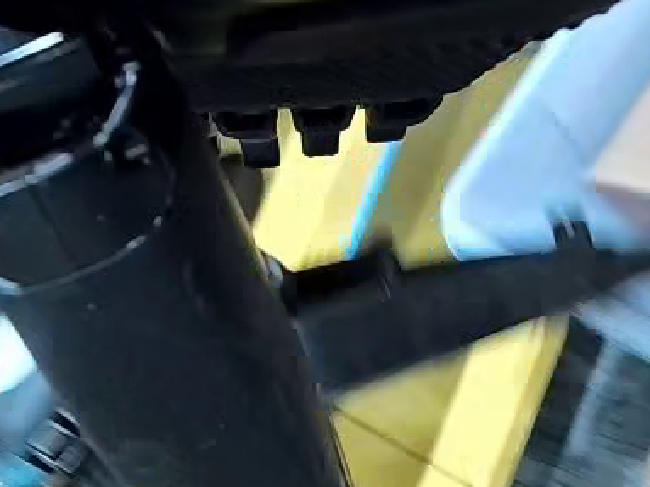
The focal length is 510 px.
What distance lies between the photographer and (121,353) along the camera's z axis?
0.201 ft

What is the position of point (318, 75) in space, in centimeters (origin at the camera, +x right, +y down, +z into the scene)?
(-0.1, -2.3, 7.2)

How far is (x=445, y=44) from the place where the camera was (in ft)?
0.220

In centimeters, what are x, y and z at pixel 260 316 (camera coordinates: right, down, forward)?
(-0.9, 1.0, 7.0)

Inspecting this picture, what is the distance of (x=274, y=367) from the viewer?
73 mm

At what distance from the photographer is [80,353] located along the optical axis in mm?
60

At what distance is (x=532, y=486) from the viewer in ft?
2.421

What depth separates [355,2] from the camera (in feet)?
0.185

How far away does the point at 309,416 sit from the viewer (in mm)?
82

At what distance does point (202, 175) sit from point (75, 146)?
0.015 m

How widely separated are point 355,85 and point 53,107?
0.041 metres

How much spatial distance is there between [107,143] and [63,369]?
0.097 feet

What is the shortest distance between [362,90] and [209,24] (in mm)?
29

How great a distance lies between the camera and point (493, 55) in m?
0.071

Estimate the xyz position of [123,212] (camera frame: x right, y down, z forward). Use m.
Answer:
(-0.022, -0.003, 0.055)

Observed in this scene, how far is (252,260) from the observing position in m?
0.070

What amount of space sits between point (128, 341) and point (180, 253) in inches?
0.53
